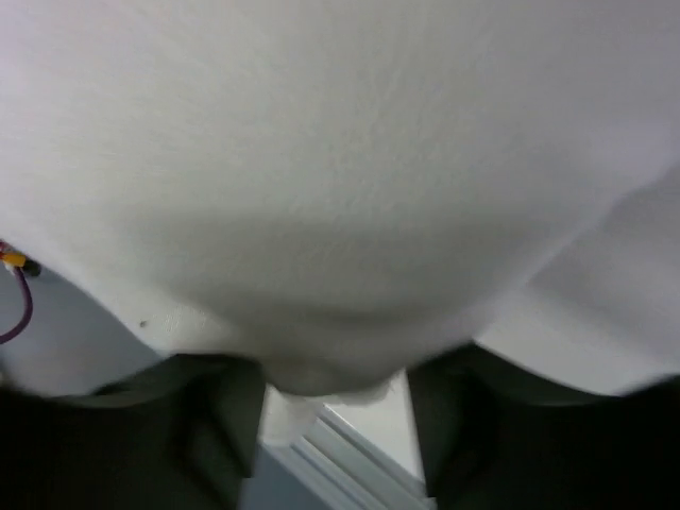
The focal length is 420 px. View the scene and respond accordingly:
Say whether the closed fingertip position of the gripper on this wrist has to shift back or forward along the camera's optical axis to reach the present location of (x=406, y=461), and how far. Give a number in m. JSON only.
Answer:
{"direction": "forward", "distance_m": 0.117}

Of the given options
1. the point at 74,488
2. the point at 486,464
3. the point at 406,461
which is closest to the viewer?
the point at 74,488

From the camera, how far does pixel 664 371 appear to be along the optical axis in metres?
0.17

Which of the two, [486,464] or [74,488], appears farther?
[486,464]

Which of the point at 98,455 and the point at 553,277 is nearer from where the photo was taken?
the point at 98,455

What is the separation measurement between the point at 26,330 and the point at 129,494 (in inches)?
20.22

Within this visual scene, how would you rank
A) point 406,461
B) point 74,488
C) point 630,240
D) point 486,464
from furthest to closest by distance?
point 406,461, point 630,240, point 486,464, point 74,488

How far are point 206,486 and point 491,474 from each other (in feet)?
0.17

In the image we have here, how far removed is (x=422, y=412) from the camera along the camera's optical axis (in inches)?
4.69

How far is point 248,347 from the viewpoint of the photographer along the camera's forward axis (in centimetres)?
10.8

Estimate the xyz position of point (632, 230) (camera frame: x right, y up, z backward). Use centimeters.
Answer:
(11.3, 0.9, -15.8)

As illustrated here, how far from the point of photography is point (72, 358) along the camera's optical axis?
44.6 cm

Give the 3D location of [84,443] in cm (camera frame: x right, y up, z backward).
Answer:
(-2.9, -2.2, -4.7)

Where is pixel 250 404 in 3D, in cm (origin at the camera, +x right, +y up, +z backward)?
(-2.4, -4.2, -11.6)

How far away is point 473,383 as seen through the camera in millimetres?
77

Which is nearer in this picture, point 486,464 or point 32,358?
point 486,464

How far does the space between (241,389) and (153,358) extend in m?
0.32

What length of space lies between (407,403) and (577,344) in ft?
0.34

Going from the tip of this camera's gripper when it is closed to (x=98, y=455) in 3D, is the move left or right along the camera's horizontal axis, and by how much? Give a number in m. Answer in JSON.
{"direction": "left", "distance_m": 0.026}

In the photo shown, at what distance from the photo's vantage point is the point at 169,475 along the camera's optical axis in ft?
0.21

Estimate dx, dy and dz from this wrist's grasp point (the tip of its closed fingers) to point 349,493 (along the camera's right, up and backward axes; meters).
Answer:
(0.011, -0.156, -0.153)

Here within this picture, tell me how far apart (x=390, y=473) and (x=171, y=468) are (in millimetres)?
245

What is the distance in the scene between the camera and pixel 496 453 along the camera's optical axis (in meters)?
0.06

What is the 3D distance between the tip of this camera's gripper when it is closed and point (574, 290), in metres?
0.11

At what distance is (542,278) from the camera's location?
7.16 inches

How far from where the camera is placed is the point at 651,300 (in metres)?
0.16
